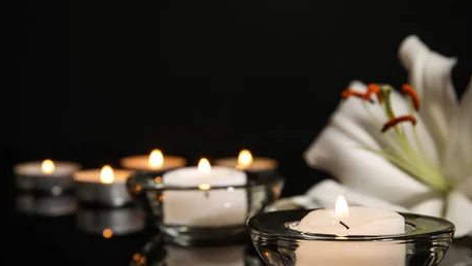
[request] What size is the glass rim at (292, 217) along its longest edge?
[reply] 3.0in.
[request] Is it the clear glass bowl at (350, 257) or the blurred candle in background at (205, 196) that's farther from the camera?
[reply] The blurred candle in background.
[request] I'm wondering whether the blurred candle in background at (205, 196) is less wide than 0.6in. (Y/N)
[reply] N.
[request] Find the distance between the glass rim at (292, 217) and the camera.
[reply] 19.2in.
